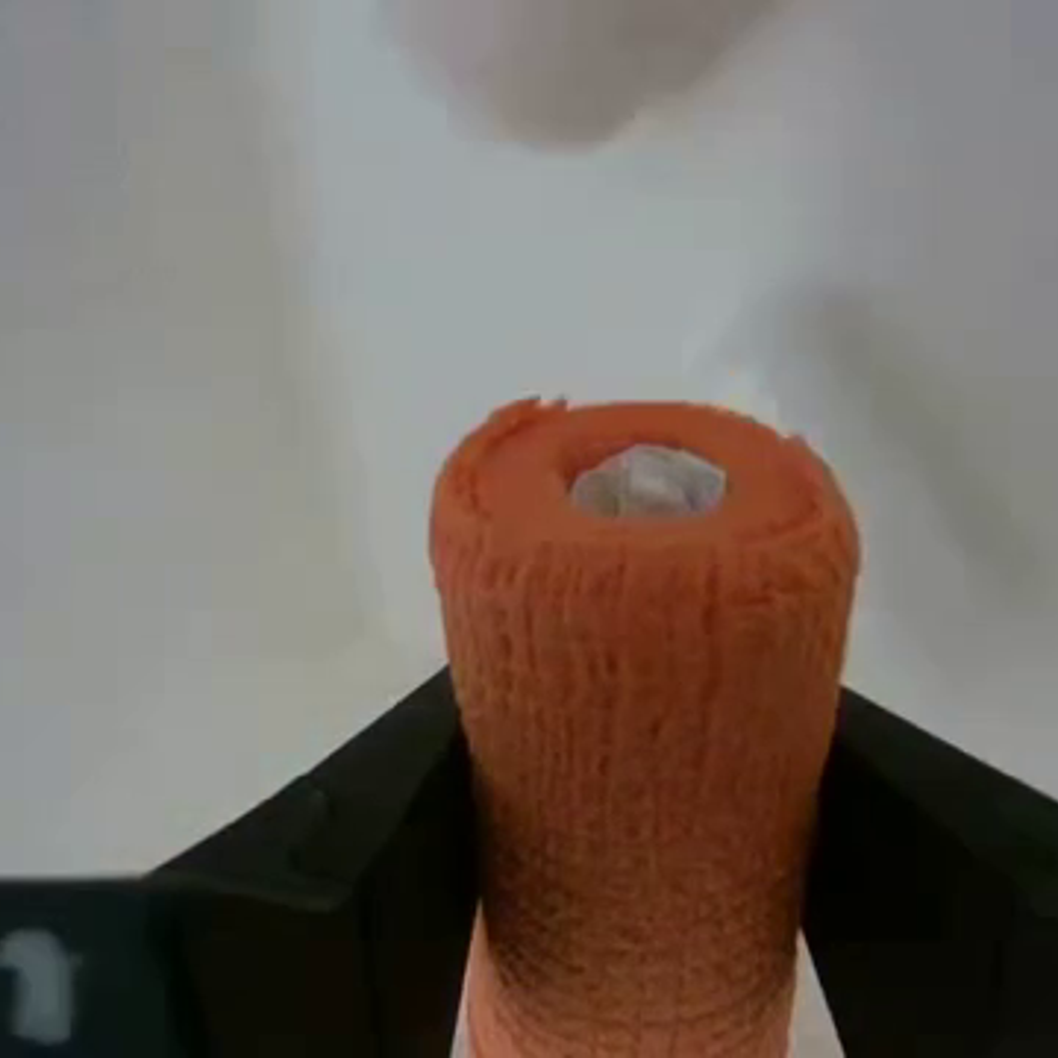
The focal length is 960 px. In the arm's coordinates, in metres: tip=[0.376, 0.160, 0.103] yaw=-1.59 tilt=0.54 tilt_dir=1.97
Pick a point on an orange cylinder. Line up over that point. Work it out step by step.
Orange cylinder: pixel (648, 677)
Where the gripper would land: (635, 704)
Error right in the picture ≈ 0.010 m
Error up in the picture ≈ 0.026 m
Picture right, in the arm's axes = (cos(yaw), sin(yaw)) = (cos(-1.59), sin(-1.59)) = (-0.019, -1.000)
Picture up, in the arm's axes = (-sin(yaw), cos(yaw)) = (1.000, -0.019)
Move = error right × picture right + error up × picture up = 0.010 × (-0.019, -1.000) + 0.026 × (1.000, -0.019) = (0.026, -0.010) m
Goal = tip + move = (0.376, 0.160) + (0.026, -0.010) = (0.402, 0.150) m
Distance to move = √(0.026² + (-0.010)²) = 0.028 m
Lined up before the move (within 0.02 m)? 0.028 ≥ 0.02, so no
